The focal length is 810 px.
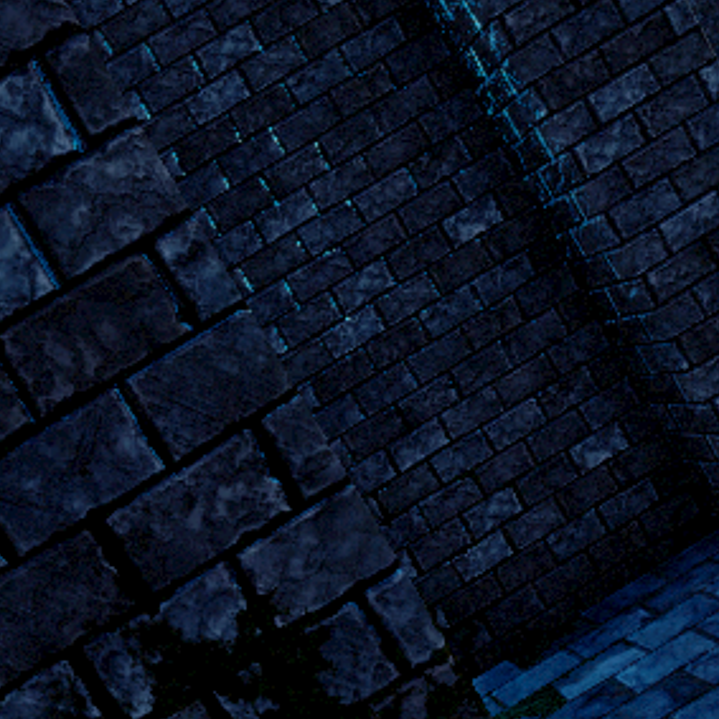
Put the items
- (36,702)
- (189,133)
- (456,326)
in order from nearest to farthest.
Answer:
1. (36,702)
2. (189,133)
3. (456,326)

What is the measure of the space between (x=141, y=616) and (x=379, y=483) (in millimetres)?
3529

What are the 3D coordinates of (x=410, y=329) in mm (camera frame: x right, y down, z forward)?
(262, -157, 4957)

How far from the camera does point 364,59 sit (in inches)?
196

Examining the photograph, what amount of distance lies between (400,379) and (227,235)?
132cm

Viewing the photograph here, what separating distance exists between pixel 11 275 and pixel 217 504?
549 millimetres

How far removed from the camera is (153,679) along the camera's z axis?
4.57 feet

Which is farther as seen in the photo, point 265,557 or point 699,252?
point 699,252

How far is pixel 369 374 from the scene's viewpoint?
4890 mm

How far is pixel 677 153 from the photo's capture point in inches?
189

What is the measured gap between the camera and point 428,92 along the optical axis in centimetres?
504

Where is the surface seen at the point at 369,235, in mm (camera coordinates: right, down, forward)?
(21, -703, 4928)

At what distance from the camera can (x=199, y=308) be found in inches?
56.9

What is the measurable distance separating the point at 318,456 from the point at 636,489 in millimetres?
4163

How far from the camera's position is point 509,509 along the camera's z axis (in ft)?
16.6

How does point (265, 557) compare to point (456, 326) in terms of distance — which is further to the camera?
point (456, 326)

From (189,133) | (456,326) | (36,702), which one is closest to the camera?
(36,702)

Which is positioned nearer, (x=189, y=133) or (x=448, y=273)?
(x=189, y=133)

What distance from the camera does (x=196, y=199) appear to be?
15.5ft

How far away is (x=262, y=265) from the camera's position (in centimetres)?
478

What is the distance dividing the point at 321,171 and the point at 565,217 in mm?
1402

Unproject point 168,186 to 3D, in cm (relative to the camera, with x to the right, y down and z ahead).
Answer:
(-35, -30, 145)

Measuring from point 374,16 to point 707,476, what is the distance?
3.30m
